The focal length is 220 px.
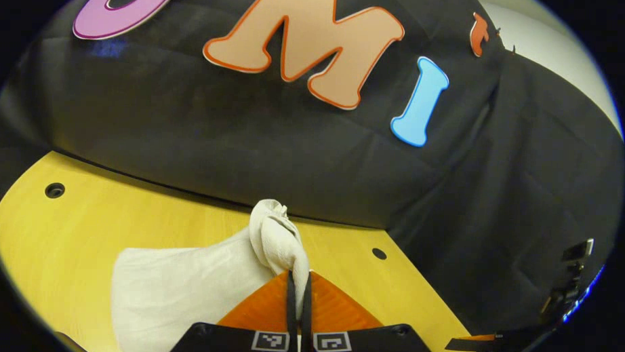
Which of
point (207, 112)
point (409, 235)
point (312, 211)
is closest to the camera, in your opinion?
point (207, 112)

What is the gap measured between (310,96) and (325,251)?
0.371 metres

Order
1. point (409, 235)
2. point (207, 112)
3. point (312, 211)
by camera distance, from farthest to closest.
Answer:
point (409, 235)
point (312, 211)
point (207, 112)

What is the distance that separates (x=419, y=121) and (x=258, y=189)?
1.460 ft

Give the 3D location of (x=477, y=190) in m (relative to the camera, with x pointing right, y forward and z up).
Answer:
(0.614, 0.633, -0.058)

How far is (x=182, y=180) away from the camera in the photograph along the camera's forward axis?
1.163 feet

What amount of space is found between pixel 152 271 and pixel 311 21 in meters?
0.499

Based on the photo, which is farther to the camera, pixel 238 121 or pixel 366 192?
pixel 366 192

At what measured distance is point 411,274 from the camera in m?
0.540

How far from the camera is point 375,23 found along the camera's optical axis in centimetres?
33.2

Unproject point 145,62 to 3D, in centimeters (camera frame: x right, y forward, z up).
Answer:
(-25.8, 21.8, 20.6)

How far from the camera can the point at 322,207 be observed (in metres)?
0.516

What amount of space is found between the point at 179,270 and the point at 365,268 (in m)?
0.413

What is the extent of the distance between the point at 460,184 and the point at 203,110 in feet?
2.685

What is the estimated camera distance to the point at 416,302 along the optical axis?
1.368 feet

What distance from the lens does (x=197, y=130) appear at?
32.2 cm

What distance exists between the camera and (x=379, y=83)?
41.2 centimetres

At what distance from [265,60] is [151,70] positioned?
0.623ft

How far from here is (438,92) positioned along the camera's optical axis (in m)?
0.490

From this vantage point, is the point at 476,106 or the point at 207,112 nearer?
the point at 207,112

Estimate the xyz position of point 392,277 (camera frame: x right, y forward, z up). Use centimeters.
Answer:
(21.2, 48.3, -29.7)

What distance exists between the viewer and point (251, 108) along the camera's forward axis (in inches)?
13.44

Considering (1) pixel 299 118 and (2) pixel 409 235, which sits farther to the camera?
(2) pixel 409 235
